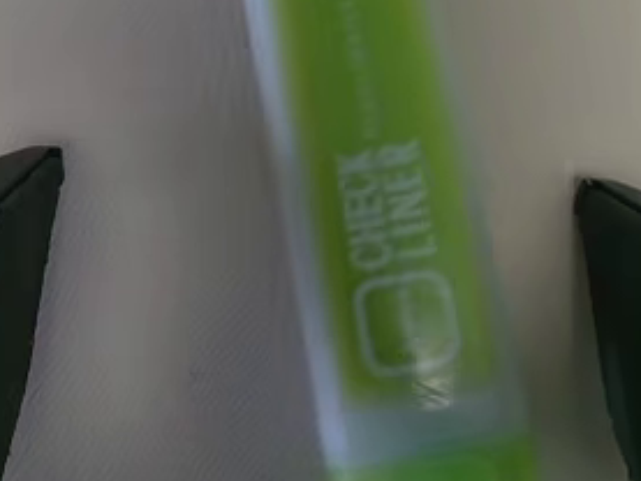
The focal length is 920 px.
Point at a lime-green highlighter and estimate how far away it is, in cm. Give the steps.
Pixel: (420, 403)
Edge pixels: (287, 219), (469, 189)
Size in the image = √((469 − 287)² + (219 − 189)²) = 184 px
Real size ≈ 2.3 cm
Depth = focal length × real size / size in the image = 920 × 2.3 / 184 = 11.5 cm
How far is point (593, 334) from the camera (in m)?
0.12
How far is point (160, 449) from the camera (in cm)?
11.7
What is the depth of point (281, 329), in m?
0.12
